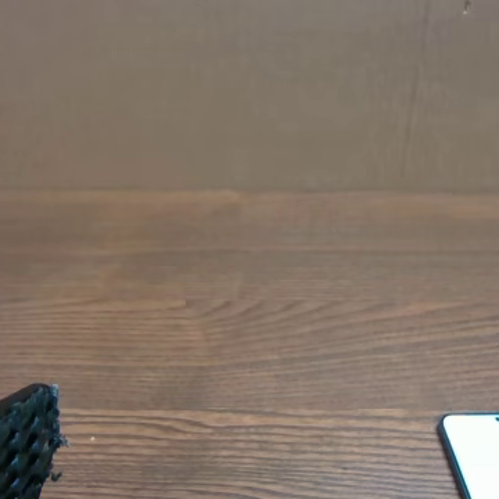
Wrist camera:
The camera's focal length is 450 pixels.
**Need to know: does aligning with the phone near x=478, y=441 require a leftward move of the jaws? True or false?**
false

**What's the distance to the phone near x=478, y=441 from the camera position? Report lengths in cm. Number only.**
27.3

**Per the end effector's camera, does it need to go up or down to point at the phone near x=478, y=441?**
down

